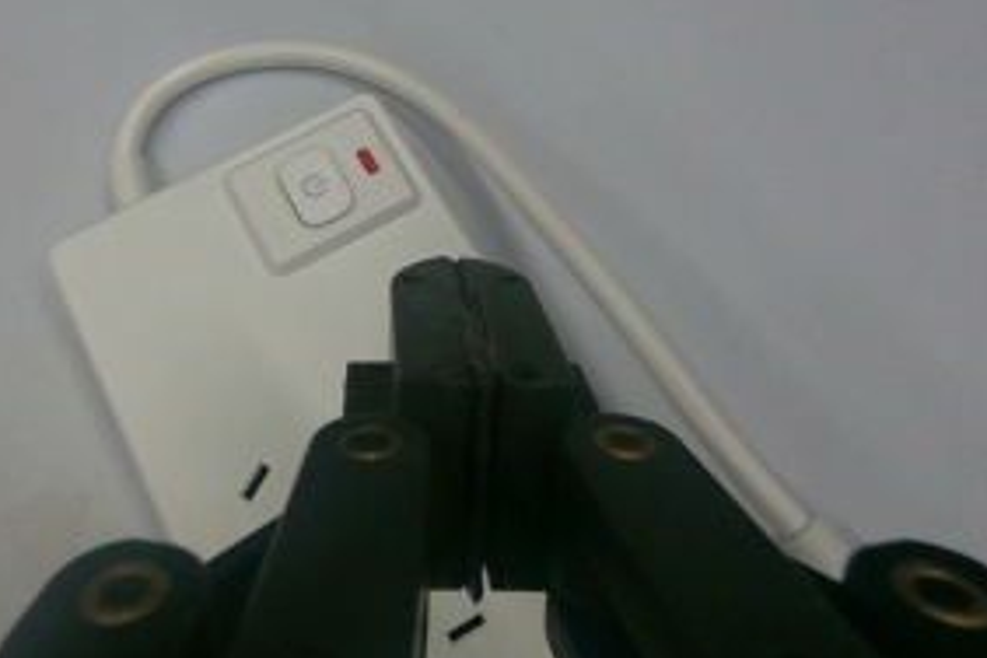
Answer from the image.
width of the switch located at (313, 180)?
=> 0.013 m
the depth at the switch located at (313, 180)?
=> 0.172 m
How long would a straight line from the switch located at (313, 180) to the white power strip located at (225, 281) be?
=> 0.030 m
distance from camera to the white power strip located at (225, 281)?
=> 0.166 m
